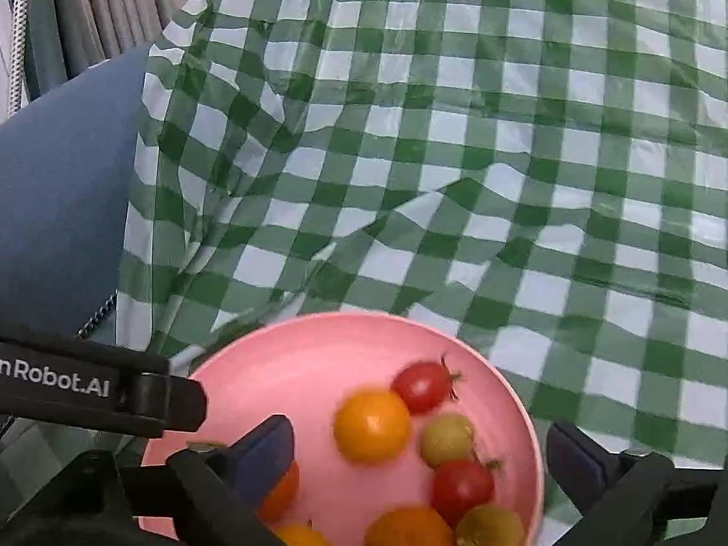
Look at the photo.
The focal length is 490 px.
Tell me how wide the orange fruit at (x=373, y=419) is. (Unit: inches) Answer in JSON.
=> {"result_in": 1.5}
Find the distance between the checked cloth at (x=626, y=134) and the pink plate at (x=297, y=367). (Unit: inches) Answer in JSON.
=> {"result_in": 13.3}
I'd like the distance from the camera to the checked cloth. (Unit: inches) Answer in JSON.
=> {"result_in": 15.3}
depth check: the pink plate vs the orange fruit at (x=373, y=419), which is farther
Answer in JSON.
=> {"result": "pink plate"}
